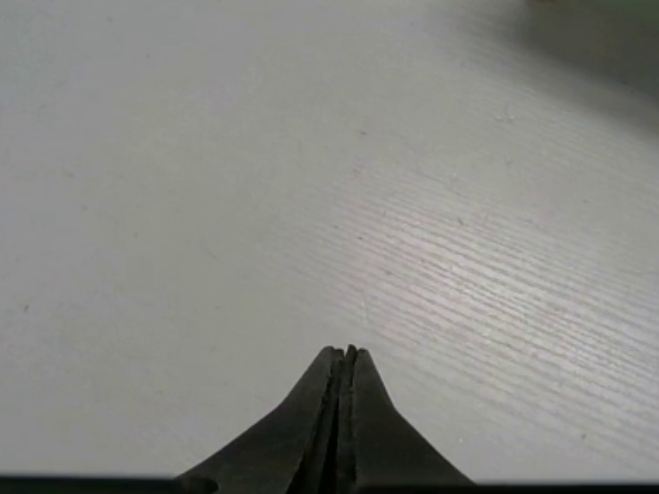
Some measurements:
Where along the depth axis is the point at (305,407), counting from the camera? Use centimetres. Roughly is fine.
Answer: ~11 cm
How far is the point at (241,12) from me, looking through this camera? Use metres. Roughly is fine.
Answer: ~0.40 m
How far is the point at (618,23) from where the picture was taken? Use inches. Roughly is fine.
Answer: ~13 in
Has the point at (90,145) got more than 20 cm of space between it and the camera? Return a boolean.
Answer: true
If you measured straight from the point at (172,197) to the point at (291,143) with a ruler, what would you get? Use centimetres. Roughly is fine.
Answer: ~7 cm
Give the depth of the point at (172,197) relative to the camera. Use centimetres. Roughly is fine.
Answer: ~37 cm
